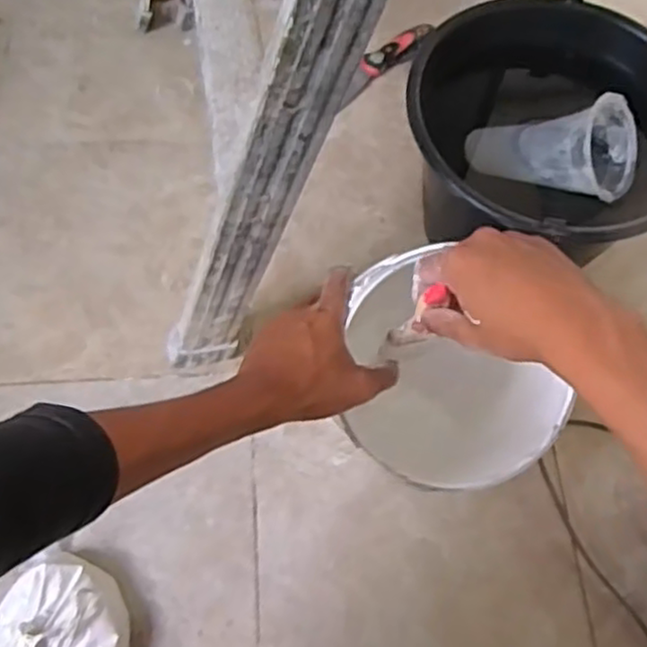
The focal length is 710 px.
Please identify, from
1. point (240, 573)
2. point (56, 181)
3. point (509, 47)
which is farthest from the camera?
point (56, 181)

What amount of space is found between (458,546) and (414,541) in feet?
0.13

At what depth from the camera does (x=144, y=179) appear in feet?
2.66

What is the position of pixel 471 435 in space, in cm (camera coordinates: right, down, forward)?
(13.9, 10.5, 66.9)

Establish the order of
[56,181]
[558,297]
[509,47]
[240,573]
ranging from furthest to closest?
[56,181]
[509,47]
[240,573]
[558,297]

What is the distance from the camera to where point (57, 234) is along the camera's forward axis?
770mm

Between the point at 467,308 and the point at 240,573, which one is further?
the point at 240,573

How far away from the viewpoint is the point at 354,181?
2.679 ft

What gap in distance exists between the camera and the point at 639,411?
35.9cm

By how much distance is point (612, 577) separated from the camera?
64.5 centimetres

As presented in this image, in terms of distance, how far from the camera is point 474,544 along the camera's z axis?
2.167 ft

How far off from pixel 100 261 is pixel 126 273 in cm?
2.9

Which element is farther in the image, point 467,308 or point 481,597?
point 481,597

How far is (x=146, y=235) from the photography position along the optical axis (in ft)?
2.58

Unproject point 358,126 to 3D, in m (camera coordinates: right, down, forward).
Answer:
(0.043, -0.239, 0.868)

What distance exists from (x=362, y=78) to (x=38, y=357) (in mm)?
509

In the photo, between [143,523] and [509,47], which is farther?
[509,47]

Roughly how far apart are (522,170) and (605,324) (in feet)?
1.06

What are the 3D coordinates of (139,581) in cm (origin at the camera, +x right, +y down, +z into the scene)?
(-16.3, 22.8, 63.2)

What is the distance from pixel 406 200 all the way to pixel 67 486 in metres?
0.57

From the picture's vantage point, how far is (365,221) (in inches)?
31.23

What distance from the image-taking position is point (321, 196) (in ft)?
2.59

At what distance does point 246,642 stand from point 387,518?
0.544 feet
